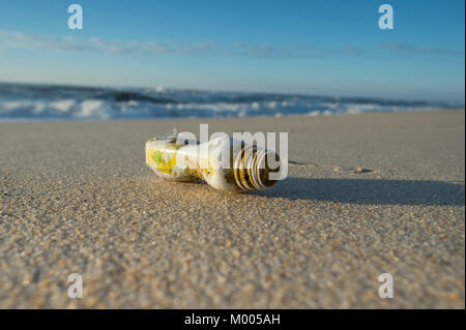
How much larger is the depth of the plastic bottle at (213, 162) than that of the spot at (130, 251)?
That's about 6.3 cm.
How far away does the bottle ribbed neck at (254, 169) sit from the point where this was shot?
Its depth is about 31.9 cm.
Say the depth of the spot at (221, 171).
Approximately 33.2 cm.
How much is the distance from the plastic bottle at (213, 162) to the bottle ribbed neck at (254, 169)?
It's about 3.1 cm.
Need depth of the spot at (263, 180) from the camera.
Maybe 32.3 cm.
